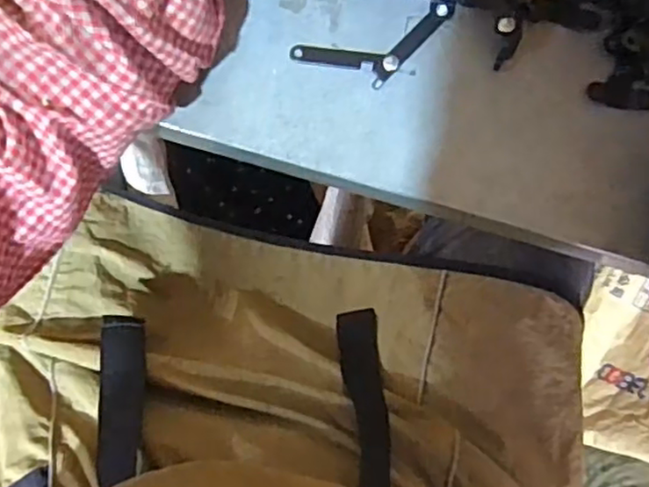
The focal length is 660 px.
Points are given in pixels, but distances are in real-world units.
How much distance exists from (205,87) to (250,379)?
0.255 m

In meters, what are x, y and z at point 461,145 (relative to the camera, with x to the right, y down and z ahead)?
(0.067, -0.048, 0.318)

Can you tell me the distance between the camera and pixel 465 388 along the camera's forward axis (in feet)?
1.673

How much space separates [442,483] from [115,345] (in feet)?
0.844

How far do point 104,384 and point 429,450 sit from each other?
0.235 meters

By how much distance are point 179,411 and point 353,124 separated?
248 millimetres

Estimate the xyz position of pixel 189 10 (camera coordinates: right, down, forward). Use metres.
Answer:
(-0.053, -0.092, 0.257)

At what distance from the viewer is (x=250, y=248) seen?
61.5 centimetres

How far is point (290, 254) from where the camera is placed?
23.97 inches

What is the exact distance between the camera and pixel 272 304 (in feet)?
1.923

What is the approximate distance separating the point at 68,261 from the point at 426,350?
0.301 meters

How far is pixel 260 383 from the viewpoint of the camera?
1.620 feet

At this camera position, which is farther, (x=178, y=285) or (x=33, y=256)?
(x=178, y=285)

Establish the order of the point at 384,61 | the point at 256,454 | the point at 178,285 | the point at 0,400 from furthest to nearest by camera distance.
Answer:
the point at 178,285 > the point at 0,400 > the point at 256,454 > the point at 384,61

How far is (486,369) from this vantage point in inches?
20.17

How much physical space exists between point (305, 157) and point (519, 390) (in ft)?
0.964

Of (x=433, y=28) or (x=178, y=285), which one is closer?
(x=433, y=28)

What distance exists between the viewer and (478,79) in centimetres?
32.0

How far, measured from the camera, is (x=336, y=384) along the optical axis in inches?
20.24

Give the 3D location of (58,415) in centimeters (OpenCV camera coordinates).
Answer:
(-18.5, 12.0, 46.7)

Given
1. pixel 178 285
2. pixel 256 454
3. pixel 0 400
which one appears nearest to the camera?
pixel 256 454

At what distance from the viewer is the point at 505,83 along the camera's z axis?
322mm

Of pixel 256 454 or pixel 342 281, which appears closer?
pixel 256 454
